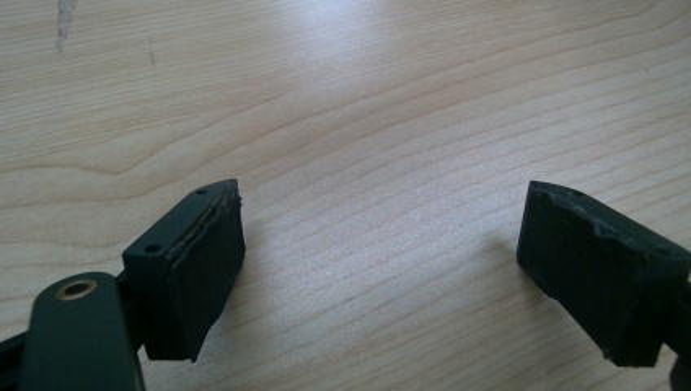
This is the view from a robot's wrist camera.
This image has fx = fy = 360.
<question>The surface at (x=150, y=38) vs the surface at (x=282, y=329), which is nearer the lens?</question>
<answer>the surface at (x=282, y=329)</answer>
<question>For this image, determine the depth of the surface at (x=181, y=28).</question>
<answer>about 14.3cm</answer>
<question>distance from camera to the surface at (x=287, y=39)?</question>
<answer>about 14.0cm</answer>
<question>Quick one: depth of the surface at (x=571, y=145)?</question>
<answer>about 11.7cm</answer>
